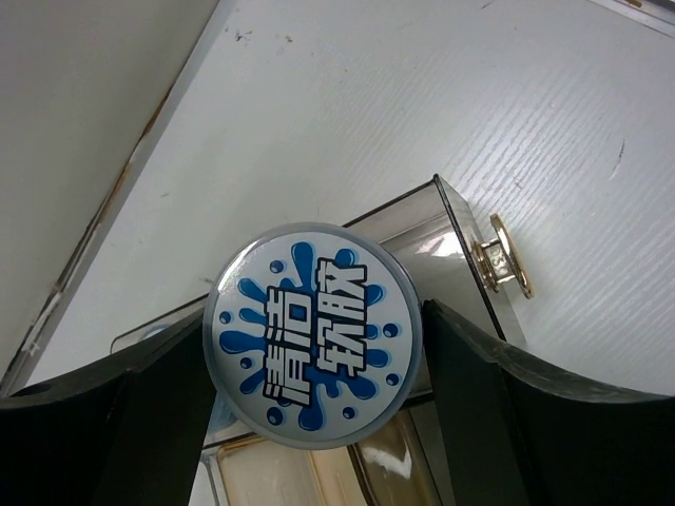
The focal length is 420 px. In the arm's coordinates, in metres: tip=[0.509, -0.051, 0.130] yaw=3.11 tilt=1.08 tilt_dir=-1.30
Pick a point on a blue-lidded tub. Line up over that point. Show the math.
Blue-lidded tub: at (312, 322)
Going straight down, the gripper lands at: (324, 309)
Error right in the image ~ 0.014 m (as if seen from straight overhead; perspective puts the point's pixel left of the landing spot)
Error up in the image ~ -0.004 m
Image right, in the arm's axes = (cos(yaw), sin(yaw)) = (cos(3.11), sin(3.11)) = (-1.000, 0.032)
Image up, in the arm's axes = (-sin(yaw), cos(yaw)) = (-0.032, -1.000)
Move = error right * image right + error up * image up = 0.014 * (-1.000, 0.032) + (-0.004) * (-0.032, -1.000) = (-0.014, 0.004) m
New position = tip + move = (0.509, -0.051) + (-0.014, 0.004) = (0.495, -0.047) m
Length of the move = sqrt((-0.014)**2 + 0.004**2) = 0.015 m
Already lined up (within 0.02 m)? 0.015 < 0.02, so yes
